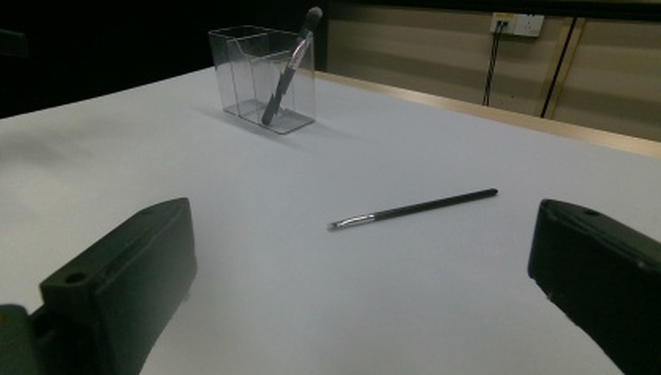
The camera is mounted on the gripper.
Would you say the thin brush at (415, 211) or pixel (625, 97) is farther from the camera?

That would be pixel (625, 97).

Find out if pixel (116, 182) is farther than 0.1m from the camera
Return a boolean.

true

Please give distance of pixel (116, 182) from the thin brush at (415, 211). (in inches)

~10.8in

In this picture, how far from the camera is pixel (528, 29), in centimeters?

The camera is 123.5cm from pixel (528, 29).

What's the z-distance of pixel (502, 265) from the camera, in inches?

Estimated at 8.9in.

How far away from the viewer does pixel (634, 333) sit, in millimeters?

Estimated at 64mm.

